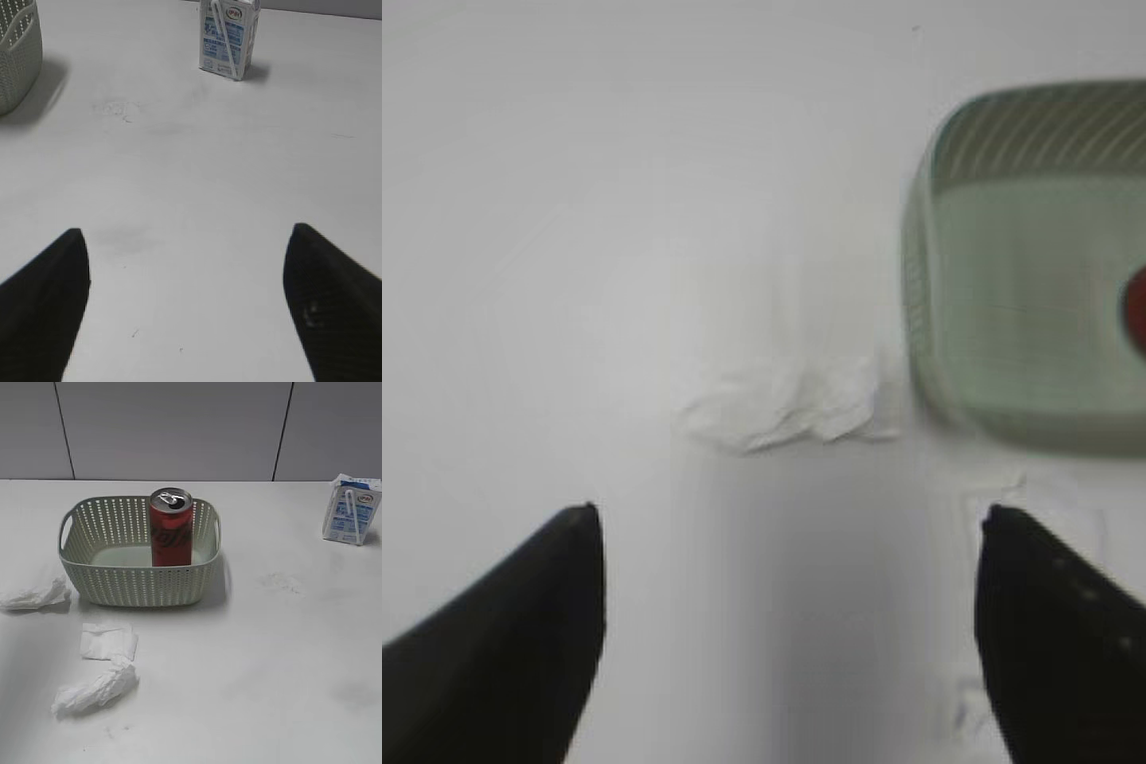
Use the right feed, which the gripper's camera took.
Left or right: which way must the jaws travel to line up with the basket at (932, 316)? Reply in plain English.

To reach the basket at (932, 316), the hand has to go right.

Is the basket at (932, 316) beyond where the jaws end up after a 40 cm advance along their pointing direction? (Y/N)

N

